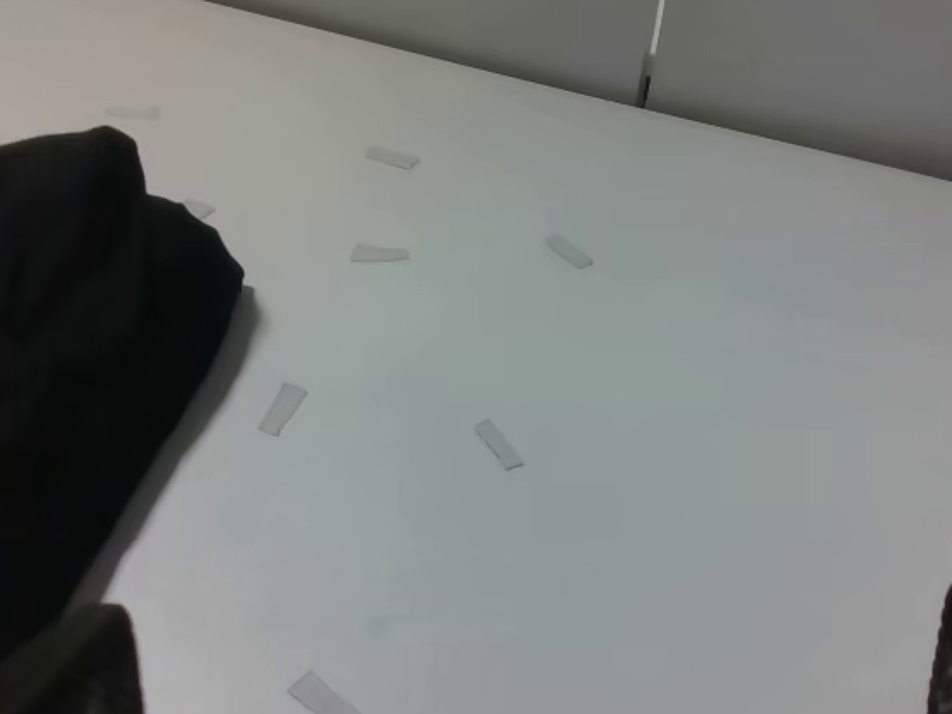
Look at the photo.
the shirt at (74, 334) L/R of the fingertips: left
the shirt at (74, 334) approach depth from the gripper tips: 29.4 centimetres
